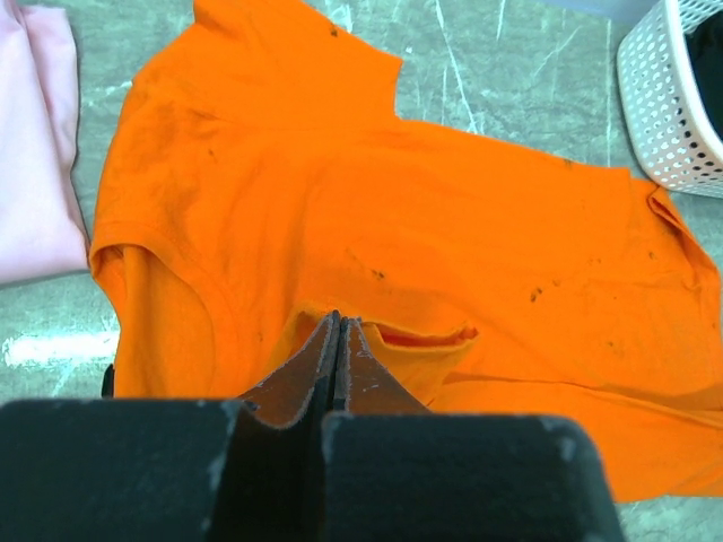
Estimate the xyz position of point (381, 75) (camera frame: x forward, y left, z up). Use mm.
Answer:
(383, -19, 173)

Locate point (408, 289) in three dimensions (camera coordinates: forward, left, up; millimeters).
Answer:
(350, -38, -12)

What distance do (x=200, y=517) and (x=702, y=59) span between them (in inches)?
26.50

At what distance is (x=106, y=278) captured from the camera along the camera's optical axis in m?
0.28

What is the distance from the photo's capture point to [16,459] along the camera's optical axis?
0.03 meters

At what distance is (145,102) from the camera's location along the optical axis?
0.30m

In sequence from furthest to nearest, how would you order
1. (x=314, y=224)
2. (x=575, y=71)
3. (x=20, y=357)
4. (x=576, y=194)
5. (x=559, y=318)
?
(x=575, y=71) → (x=576, y=194) → (x=559, y=318) → (x=314, y=224) → (x=20, y=357)

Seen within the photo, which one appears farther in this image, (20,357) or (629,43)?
(629,43)

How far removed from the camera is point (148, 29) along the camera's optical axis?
32.7cm

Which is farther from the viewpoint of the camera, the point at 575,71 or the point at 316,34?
the point at 575,71

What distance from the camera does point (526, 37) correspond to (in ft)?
1.52

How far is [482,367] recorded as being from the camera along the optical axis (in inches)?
14.08

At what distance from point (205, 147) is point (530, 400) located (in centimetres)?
32.4

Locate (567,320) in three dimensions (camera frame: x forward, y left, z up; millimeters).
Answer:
(397, -187, -42)

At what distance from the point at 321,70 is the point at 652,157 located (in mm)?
350

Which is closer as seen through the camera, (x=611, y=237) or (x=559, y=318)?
(x=559, y=318)

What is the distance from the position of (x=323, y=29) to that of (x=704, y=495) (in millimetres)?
534

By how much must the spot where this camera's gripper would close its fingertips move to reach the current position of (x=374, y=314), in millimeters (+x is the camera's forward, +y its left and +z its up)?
(187, -17, -13)

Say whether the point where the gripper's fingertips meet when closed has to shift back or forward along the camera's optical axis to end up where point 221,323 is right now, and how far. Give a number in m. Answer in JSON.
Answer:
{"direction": "forward", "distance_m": 0.145}

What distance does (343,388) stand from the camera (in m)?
0.09

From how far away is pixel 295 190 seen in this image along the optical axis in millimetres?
335

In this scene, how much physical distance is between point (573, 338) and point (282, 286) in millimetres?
263

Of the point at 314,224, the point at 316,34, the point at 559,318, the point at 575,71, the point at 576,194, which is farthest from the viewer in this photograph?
the point at 575,71

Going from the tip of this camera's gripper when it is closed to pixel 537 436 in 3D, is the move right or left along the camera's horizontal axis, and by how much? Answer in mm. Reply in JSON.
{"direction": "right", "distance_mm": 19}

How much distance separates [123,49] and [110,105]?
0.05 metres

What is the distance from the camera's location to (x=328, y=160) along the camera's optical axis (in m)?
0.35

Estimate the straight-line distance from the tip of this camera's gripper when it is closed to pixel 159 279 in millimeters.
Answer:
184
